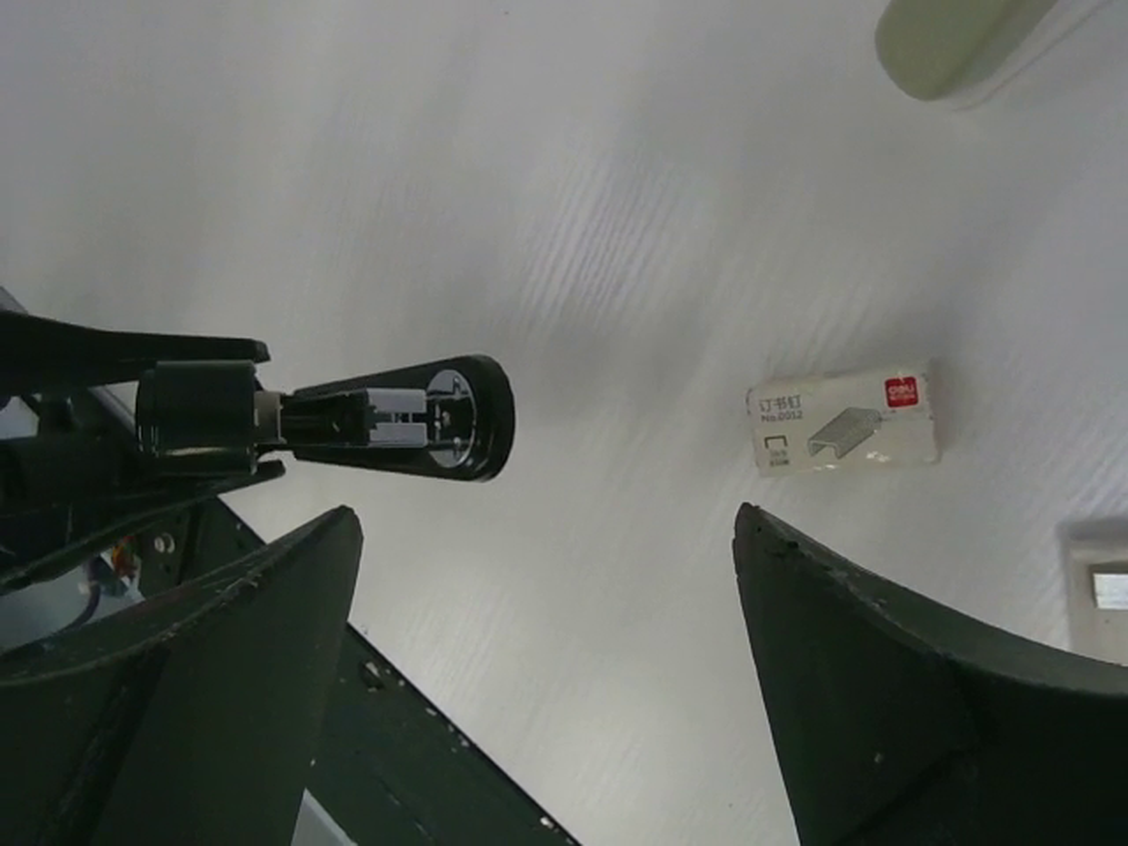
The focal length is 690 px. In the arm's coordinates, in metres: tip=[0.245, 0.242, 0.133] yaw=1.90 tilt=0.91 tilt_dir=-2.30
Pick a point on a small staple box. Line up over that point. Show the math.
Small staple box: pixel (868, 418)
Where the gripper would land: (725, 455)
Offset right in the picture ≈ 0.049 m
Offset up in the picture ≈ 0.018 m
Picture right, in the arm's axes = (cos(yaw), sin(yaw)) = (cos(1.90), sin(1.90)) = (-0.323, 0.946)
Picture up, in the arm's axes = (-sin(yaw), cos(yaw)) = (-0.946, -0.323)
Move = offset right * picture right + offset up * picture up = 0.049 * (-0.323, 0.946) + 0.018 * (-0.946, -0.323) = (-0.033, 0.041) m
Target = tip + move = (0.245, 0.242) + (-0.033, 0.041) = (0.212, 0.283) m
Length of the move = sqrt((-0.033)^2 + 0.041^2) = 0.053 m
Already lined up (within 0.02 m)? 0.053 >= 0.02, so no
